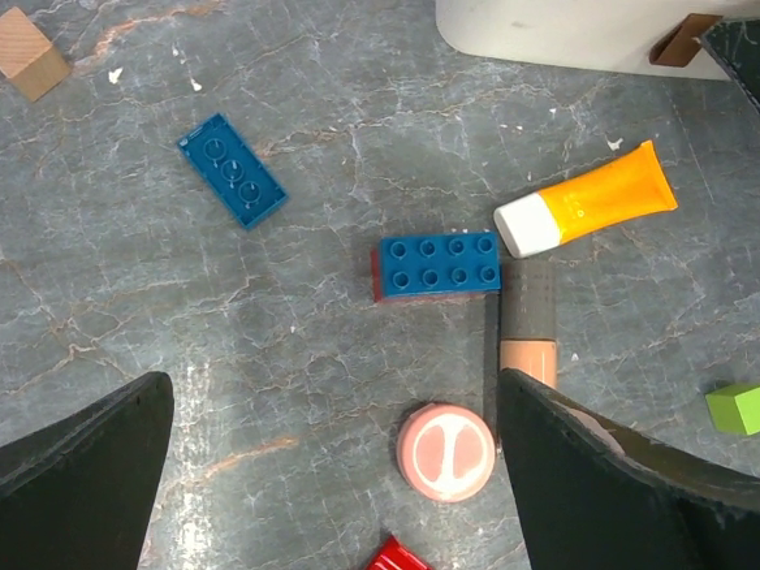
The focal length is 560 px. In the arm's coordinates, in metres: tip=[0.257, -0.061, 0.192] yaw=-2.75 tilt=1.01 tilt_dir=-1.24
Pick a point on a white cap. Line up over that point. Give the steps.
White cap: at (527, 228)
Spot straight below the gripper: (304, 385)
Offset right in the picture ≈ 0.130 m
Offset up in the picture ≈ 0.091 m
Picture right, in the arm's axes = (cos(yaw), sin(yaw)) = (cos(-2.75), sin(-2.75)) = (-0.924, -0.382)
Picture up, in the arm's axes = (-sin(yaw), cos(yaw)) = (0.382, -0.924)
Move = offset right · picture right + offset up · picture up = 0.130 · (-0.924, -0.382) + 0.091 · (0.382, -0.924) = (-0.085, -0.134) m
Target = tip + move = (0.257, -0.061) + (-0.085, -0.134) = (0.172, -0.195) m
Distance to move = √((-0.085)² + (-0.134)²) = 0.159 m
Lined up before moving (within 0.02 m)? 0.159 ≥ 0.02, so no
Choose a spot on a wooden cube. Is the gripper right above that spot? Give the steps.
Wooden cube: at (11, 39)
Spot straight below the gripper: (304, 385)
Offset right in the picture ≈ -0.159 m
Offset up in the picture ≈ 0.184 m
Picture right, in the arm's axes = (cos(yaw), sin(yaw)) = (cos(-2.75), sin(-2.75)) = (-0.924, -0.382)
Picture up, in the arm's axes = (-sin(yaw), cos(yaw)) = (0.382, -0.924)
Move = offset right · picture right + offset up · picture up = -0.159 · (-0.924, -0.382) + 0.184 · (0.382, -0.924) = (0.217, -0.109) m
Target = tip + move = (0.257, -0.061) + (0.217, -0.109) = (0.474, -0.170) m
Distance to move = √(0.217² + (-0.109)²) = 0.243 m
Lined up (within 0.02 m)? 0.243 ≥ 0.02, so no
